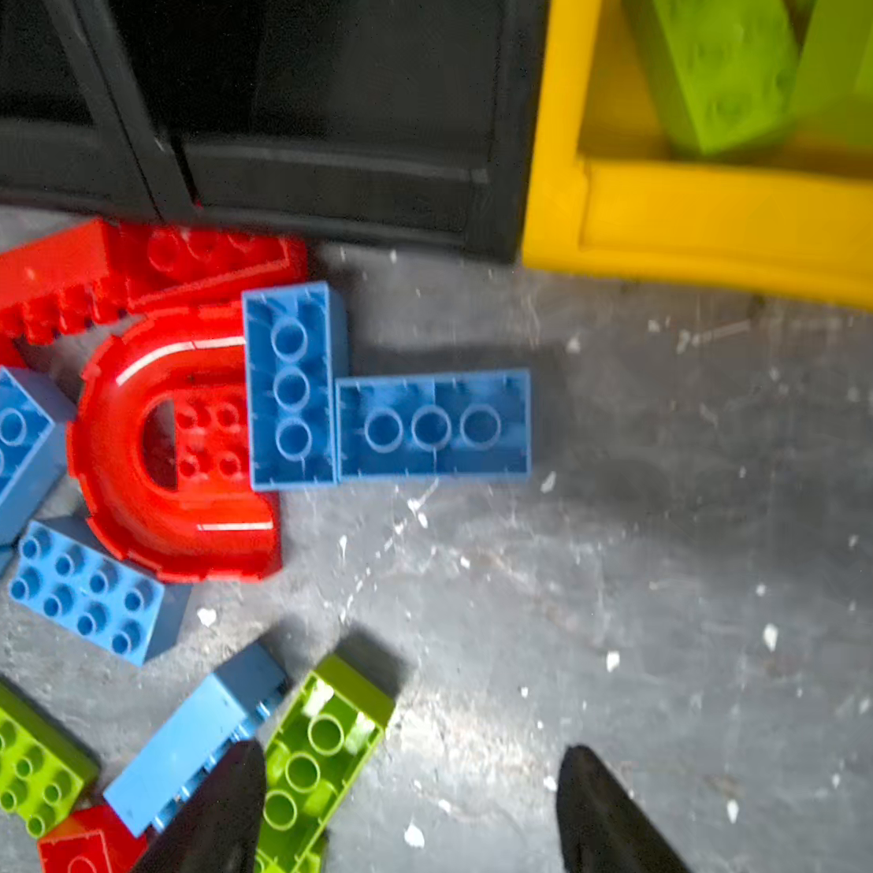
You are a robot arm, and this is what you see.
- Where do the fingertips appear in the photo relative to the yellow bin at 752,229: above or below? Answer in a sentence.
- In the photo, the fingertips are below the yellow bin at 752,229.
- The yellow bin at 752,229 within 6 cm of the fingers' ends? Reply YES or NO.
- NO
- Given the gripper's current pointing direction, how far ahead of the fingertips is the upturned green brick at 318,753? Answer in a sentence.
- Ignoring sideways offset, the upturned green brick at 318,753 is ahead of the fingertips along the gripper's pointing direction by 6.2 cm.
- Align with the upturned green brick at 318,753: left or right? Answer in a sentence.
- In the photo, the upturned green brick at 318,753 is found to the left of the gripper.
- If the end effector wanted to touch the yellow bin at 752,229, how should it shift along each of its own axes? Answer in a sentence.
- The fingertips will meet the yellow bin at 752,229 after a gripper-frame move of 9.1 cm to the right, 7.7 cm up and 8.6 cm forward.
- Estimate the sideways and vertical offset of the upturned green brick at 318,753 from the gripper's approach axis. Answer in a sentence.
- To center the upturned green brick at 318,753 on the tool axis, the gripper moves 3.1 cm to the left and 8.1 cm down.
